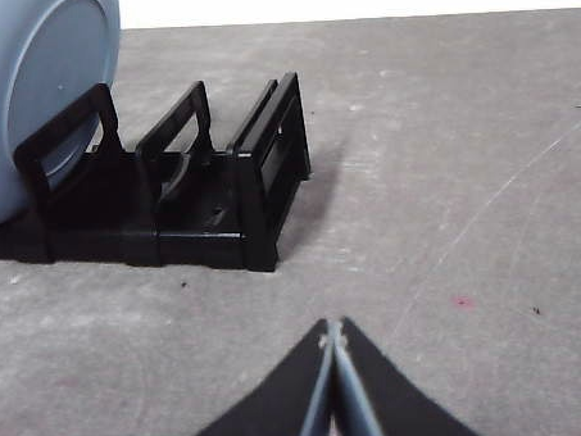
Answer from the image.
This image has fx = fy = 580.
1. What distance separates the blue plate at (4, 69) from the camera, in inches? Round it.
around 12 in
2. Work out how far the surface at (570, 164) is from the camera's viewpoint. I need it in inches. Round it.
around 15 in
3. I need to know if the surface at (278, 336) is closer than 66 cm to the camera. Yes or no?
yes
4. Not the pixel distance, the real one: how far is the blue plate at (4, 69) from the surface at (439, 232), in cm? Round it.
around 25 cm
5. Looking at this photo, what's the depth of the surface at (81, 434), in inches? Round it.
around 10 in
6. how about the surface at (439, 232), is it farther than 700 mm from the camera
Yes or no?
no
